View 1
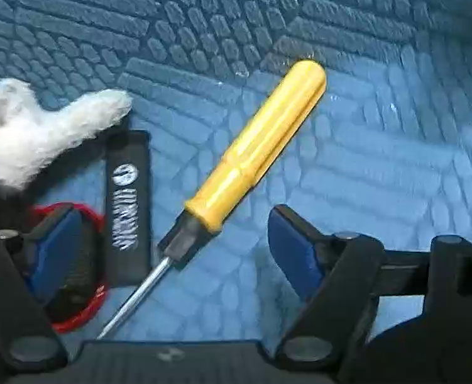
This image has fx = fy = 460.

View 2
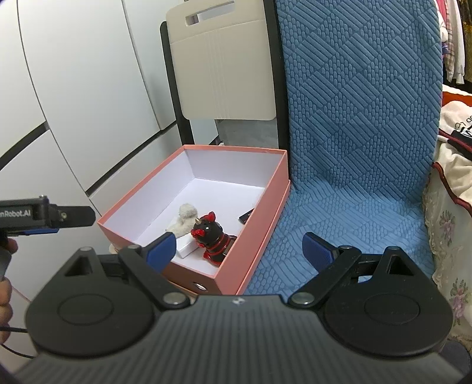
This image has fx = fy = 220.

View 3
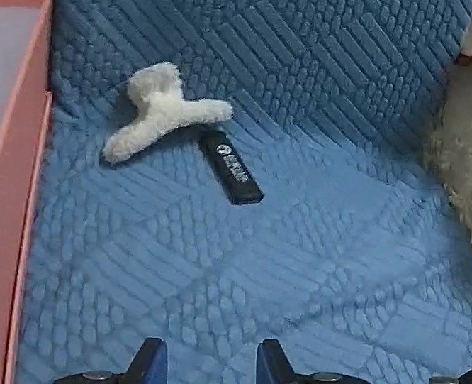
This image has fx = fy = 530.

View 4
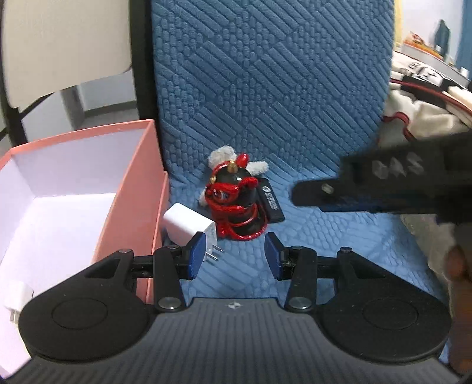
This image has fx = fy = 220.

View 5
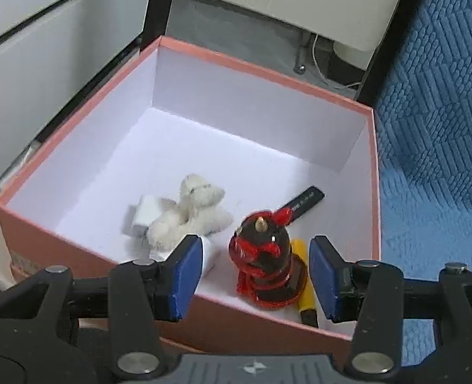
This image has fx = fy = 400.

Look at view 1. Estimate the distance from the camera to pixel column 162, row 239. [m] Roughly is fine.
The camera sees pixel column 162, row 239 at a depth of 0.20 metres.
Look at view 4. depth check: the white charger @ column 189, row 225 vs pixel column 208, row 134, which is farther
Ranking the white charger @ column 189, row 225 and pixel column 208, row 134 by depth, the farther comes out as pixel column 208, row 134.
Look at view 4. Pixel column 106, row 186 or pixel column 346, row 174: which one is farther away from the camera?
Of pixel column 106, row 186 and pixel column 346, row 174, the one sitting further away is pixel column 106, row 186.
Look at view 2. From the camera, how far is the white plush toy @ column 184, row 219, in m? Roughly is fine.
The distance between the lens and the white plush toy @ column 184, row 219 is 0.45 metres.
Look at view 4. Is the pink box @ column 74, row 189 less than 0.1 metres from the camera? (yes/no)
no
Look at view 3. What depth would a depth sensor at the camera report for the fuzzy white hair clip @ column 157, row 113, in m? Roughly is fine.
The camera sees the fuzzy white hair clip @ column 157, row 113 at a depth of 0.40 metres.
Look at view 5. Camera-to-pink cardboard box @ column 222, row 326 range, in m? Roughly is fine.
Measured from the camera, the pink cardboard box @ column 222, row 326 is 0.29 metres away.
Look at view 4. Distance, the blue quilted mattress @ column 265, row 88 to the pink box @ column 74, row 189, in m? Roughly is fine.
The estimated distance from the pink box @ column 74, row 189 to the blue quilted mattress @ column 265, row 88 is 0.34 metres.
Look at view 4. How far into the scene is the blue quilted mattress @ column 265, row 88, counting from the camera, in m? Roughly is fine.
The blue quilted mattress @ column 265, row 88 appears at a camera distance of 0.27 metres.
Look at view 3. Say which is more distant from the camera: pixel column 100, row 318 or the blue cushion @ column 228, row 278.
Comparing the blue cushion @ column 228, row 278 and pixel column 100, row 318, the more distant object is the blue cushion @ column 228, row 278.
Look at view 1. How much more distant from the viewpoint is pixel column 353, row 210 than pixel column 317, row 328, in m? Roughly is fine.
From the camera, pixel column 353, row 210 is more distant than pixel column 317, row 328 by 0.13 metres.
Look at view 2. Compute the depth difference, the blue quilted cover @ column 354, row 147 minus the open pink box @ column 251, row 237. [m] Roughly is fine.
From the camera, the blue quilted cover @ column 354, row 147 is more distant than the open pink box @ column 251, row 237 by 0.09 metres.
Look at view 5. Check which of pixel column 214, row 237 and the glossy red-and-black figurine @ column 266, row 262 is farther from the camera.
Of the pair pixel column 214, row 237 and the glossy red-and-black figurine @ column 266, row 262, the one farther out is pixel column 214, row 237.
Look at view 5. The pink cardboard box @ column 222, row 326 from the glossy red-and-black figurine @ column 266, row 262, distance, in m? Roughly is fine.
Measured in 3D, the distance from the pink cardboard box @ column 222, row 326 to the glossy red-and-black figurine @ column 266, row 262 is 0.09 metres.
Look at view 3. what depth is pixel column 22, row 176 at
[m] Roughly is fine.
The range from the camera to pixel column 22, row 176 is 0.27 metres.
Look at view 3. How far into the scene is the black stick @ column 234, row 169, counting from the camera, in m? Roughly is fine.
Measured from the camera, the black stick @ column 234, row 169 is 0.42 metres away.
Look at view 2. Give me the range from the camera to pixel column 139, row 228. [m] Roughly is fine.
The distance between the lens and pixel column 139, row 228 is 0.50 metres.
